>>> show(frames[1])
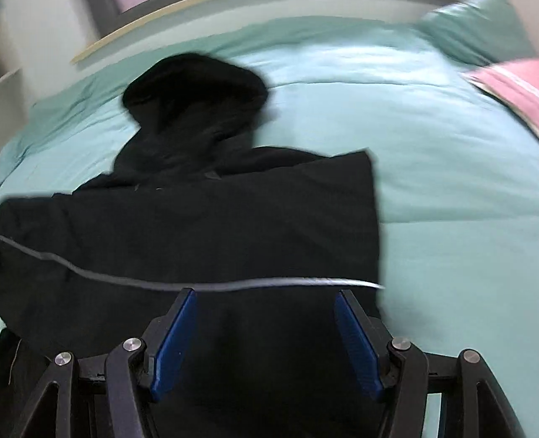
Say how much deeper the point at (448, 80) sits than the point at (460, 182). That's about 15.6cm.
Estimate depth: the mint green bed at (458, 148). 30.4cm from the camera.
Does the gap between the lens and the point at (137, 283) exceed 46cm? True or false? false
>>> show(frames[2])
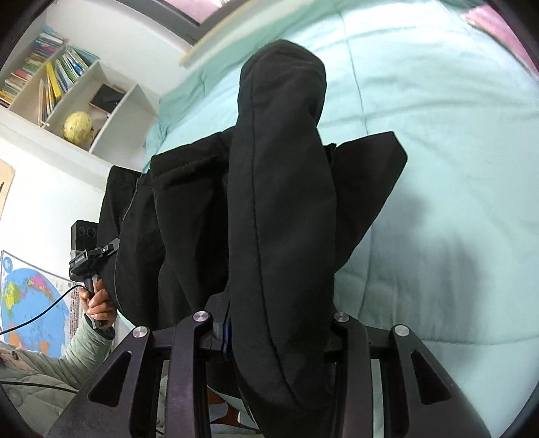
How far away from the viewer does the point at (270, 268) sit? Close to 7.0cm.
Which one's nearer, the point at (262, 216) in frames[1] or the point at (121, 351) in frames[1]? The point at (121, 351) in frames[1] is closer to the camera.
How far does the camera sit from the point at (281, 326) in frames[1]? Its depth is about 16.8cm.
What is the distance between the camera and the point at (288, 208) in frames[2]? Around 7.5cm.
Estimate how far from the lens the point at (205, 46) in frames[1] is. Estimated at 63.9cm.
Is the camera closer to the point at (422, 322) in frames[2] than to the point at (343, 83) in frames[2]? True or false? true
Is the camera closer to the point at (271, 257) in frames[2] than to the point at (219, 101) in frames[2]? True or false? true
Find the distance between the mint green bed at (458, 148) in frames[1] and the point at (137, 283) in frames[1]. Around 44.7cm.
